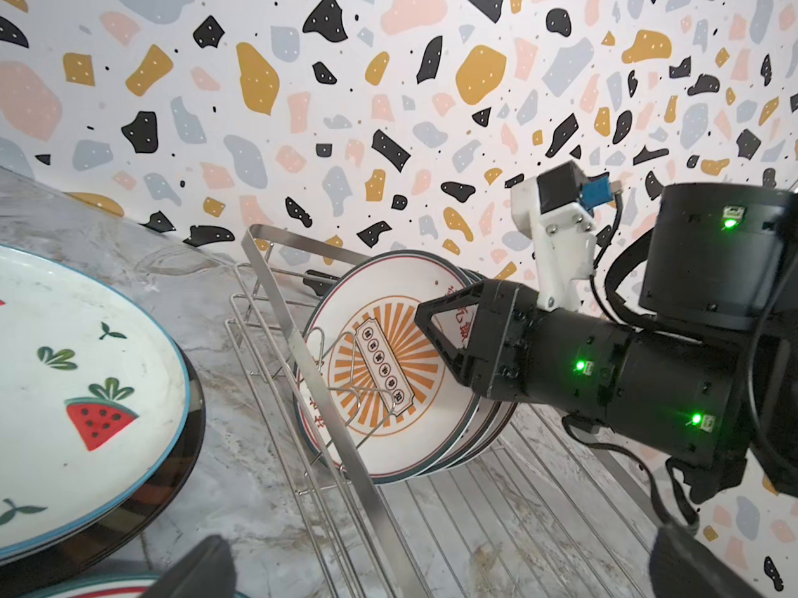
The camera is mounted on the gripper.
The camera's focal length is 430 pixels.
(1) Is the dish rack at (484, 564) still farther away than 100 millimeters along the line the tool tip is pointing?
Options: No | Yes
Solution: Yes
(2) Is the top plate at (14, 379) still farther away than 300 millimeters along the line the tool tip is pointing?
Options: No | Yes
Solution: No
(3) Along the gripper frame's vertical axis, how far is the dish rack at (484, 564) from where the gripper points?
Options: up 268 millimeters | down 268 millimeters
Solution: down 268 millimeters
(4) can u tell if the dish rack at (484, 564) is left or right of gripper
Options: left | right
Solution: right
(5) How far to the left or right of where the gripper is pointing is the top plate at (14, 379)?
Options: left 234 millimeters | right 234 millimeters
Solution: left 234 millimeters
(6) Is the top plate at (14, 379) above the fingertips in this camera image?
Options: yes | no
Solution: yes
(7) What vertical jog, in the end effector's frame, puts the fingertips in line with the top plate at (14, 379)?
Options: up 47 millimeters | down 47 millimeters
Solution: down 47 millimeters
